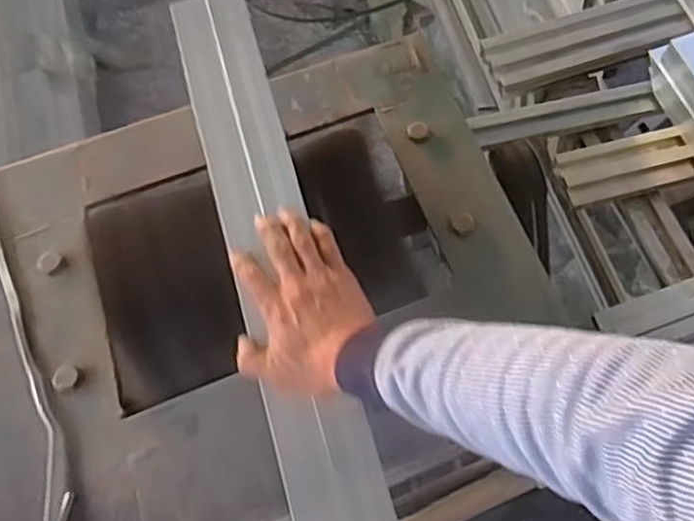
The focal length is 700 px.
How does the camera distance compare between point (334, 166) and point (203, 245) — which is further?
point (334, 166)

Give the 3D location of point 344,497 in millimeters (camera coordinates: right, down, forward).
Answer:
(3, 191, 599)

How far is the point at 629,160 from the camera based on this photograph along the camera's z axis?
97.9 cm

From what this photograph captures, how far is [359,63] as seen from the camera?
2.773 ft

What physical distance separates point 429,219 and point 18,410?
43.9 centimetres

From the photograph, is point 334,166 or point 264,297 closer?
point 264,297

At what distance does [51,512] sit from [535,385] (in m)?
0.482

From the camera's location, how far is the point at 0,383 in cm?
74.2

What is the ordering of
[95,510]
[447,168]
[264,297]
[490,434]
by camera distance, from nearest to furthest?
1. [490,434]
2. [264,297]
3. [95,510]
4. [447,168]

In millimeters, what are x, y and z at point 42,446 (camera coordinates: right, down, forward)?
(-276, 168, 717)

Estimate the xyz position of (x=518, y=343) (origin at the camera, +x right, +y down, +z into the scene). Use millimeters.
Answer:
(113, 52, 444)

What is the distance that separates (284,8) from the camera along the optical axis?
1834 mm

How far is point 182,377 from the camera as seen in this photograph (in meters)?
0.711

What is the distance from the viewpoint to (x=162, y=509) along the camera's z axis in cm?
68.2

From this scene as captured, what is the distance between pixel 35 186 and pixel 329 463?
47.3cm

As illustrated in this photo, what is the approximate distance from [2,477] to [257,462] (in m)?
0.231

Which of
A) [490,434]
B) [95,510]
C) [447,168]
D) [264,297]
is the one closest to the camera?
[490,434]

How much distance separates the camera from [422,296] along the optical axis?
0.737m

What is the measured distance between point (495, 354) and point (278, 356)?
0.216 metres

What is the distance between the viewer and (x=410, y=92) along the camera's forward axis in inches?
32.29

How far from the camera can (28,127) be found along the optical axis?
144.0 centimetres

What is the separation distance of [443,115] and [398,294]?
0.221 m

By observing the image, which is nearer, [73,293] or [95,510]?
[95,510]
